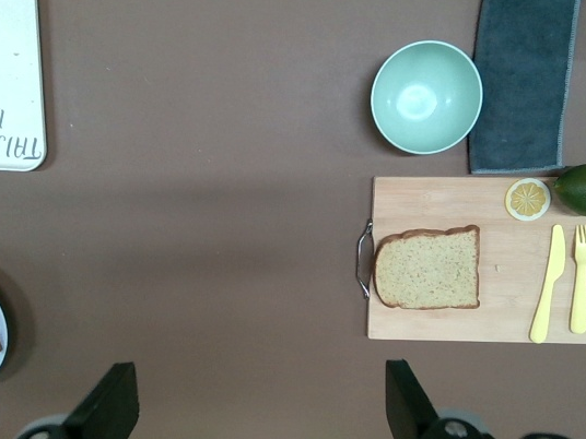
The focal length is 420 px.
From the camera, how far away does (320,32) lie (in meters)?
0.544

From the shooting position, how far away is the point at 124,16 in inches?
21.63

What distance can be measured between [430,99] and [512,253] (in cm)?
24.0

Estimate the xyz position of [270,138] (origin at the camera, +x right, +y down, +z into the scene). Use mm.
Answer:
(-30, -111, 573)

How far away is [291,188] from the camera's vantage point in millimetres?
585

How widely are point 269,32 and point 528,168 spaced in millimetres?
389

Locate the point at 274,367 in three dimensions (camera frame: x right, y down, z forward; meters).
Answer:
(-0.027, 0.222, 0.637)

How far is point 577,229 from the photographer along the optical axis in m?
0.568

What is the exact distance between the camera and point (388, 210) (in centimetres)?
57.6

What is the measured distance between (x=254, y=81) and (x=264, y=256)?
0.241 meters

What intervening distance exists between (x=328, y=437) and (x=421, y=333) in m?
0.221

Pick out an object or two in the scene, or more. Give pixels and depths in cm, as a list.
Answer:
- mint bowl (428, 95): 54.4 cm
- board (483, 316): 60.0 cm

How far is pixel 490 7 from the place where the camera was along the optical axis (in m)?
0.526

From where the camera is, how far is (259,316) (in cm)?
62.2

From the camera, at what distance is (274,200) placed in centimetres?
58.9

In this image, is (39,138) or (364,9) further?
(39,138)

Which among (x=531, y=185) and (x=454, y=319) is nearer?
(x=531, y=185)

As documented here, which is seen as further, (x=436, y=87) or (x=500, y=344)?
(x=500, y=344)
